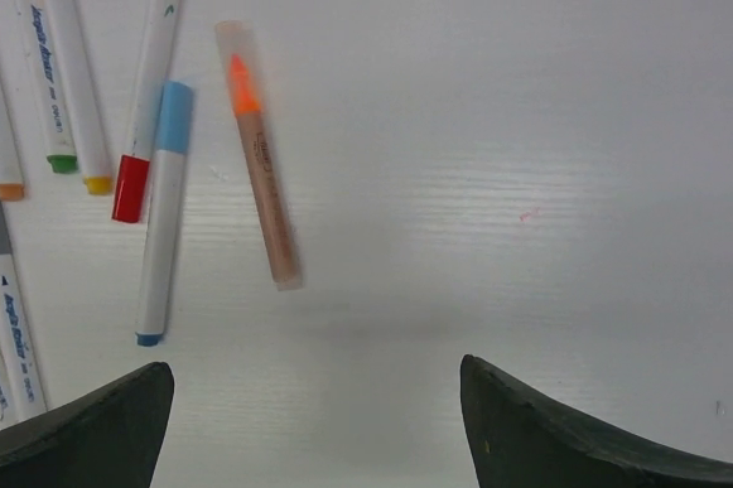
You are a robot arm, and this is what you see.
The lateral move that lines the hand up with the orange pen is 3.7 cm to the left.
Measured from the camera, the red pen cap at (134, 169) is 22.8 cm away.
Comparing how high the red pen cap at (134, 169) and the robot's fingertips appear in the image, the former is higher.
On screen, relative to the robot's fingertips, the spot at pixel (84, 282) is higher.
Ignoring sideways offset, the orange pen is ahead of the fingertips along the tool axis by 15.3 cm.
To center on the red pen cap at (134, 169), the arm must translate left.
